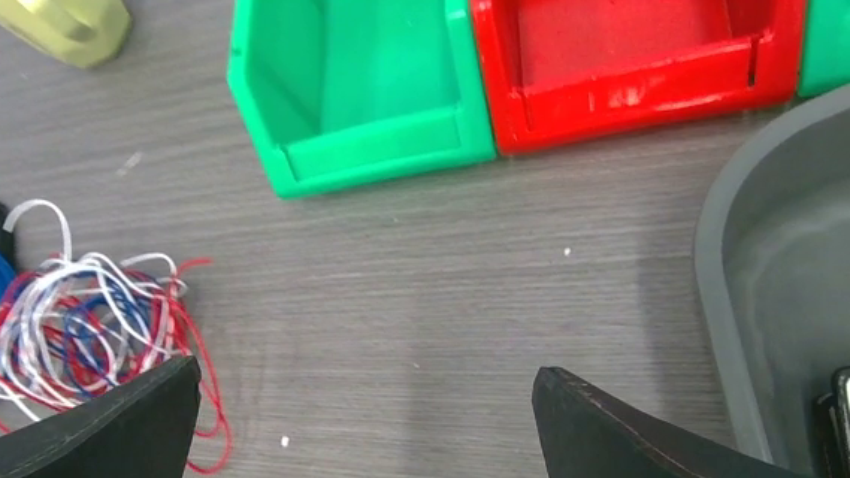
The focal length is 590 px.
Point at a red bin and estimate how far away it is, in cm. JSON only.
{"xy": [599, 45], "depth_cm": 29.8}
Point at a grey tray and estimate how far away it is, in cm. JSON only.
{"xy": [771, 247], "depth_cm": 24.0}
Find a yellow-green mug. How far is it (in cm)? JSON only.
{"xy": [59, 0], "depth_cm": 38.8}
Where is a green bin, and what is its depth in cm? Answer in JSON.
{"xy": [357, 78], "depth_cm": 35.2}
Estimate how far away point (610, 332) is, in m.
0.262
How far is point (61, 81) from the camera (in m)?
0.472
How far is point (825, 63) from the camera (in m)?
0.222
